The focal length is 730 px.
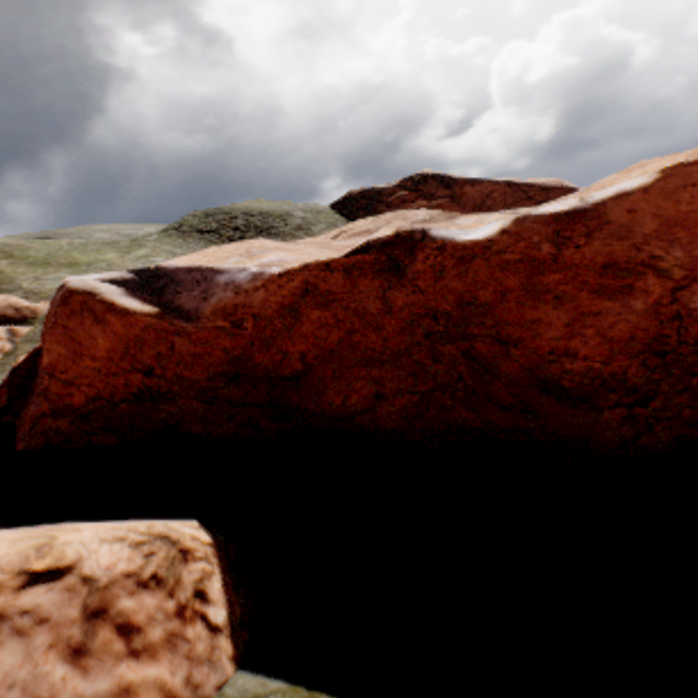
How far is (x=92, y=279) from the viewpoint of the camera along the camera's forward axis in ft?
73.9

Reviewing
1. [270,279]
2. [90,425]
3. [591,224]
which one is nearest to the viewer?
[591,224]

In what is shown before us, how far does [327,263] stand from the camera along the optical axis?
1992cm

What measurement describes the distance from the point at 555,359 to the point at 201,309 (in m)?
9.88

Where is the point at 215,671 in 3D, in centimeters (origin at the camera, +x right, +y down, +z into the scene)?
(-246, 554, 1433)

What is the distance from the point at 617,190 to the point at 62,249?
2213 inches

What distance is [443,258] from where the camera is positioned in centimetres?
1934

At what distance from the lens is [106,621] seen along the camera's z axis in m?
13.9

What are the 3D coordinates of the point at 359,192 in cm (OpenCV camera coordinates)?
(97, -1545, 6933)

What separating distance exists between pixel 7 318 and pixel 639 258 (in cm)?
3209

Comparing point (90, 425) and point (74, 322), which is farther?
point (90, 425)

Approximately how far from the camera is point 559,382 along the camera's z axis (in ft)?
66.7

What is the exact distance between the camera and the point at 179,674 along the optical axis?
45.8 ft

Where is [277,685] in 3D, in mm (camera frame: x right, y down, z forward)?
(-1342, 5666, 14215)

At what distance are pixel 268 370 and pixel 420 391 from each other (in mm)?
4474

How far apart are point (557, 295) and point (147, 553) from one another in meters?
11.2

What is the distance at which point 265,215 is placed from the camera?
6467cm

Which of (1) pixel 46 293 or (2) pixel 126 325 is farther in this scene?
(1) pixel 46 293

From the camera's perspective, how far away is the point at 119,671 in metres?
13.4

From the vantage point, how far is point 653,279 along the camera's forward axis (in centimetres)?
1830

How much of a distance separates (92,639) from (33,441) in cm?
1221

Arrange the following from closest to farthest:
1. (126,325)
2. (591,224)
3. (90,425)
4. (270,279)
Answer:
(591,224) → (270,279) → (126,325) → (90,425)

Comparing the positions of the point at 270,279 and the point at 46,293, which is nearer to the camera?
the point at 270,279
